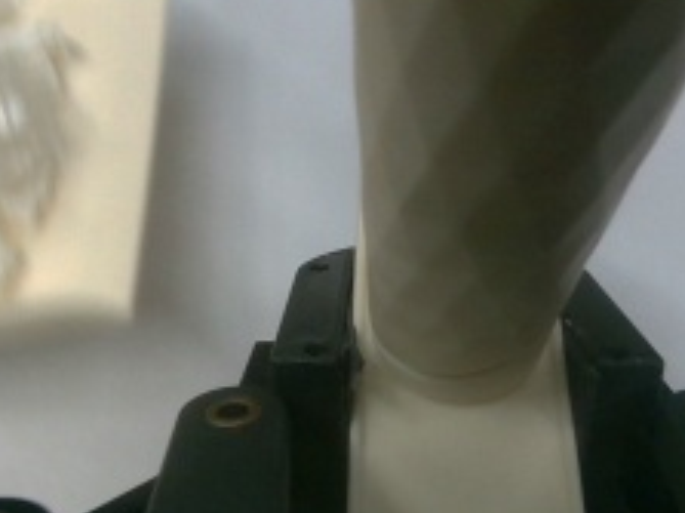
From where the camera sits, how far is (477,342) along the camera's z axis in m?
0.070

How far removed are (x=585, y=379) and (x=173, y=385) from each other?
157mm

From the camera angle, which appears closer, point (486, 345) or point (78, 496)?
point (486, 345)

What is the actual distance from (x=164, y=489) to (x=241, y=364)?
15.2 centimetres

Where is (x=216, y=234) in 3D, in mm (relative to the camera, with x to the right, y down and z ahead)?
(-45, -8, 243)

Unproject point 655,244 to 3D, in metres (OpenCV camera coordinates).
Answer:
(0.110, -0.004, 0.229)

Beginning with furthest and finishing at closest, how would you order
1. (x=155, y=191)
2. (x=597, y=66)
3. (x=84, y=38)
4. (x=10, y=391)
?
(x=155, y=191), (x=84, y=38), (x=10, y=391), (x=597, y=66)

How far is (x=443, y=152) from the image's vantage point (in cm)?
4.9

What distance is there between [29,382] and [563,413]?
0.186m

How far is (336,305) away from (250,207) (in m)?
0.164

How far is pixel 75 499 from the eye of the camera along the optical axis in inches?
7.54

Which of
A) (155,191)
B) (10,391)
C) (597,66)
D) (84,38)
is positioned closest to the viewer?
(597,66)

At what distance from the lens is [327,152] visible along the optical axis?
0.864 feet

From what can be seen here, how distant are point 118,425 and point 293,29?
0.193 metres

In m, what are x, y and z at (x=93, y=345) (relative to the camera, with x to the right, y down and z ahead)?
(-0.081, 0.029, 0.220)

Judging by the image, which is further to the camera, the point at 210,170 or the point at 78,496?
the point at 210,170

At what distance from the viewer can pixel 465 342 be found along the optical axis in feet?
0.232

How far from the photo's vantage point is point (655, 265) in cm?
22.4

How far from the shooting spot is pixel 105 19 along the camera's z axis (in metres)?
0.242

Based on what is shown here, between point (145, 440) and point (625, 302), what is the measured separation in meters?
0.158

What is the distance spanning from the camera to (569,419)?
0.256 ft

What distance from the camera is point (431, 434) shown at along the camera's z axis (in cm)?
7.8

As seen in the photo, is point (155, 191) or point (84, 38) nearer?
point (84, 38)
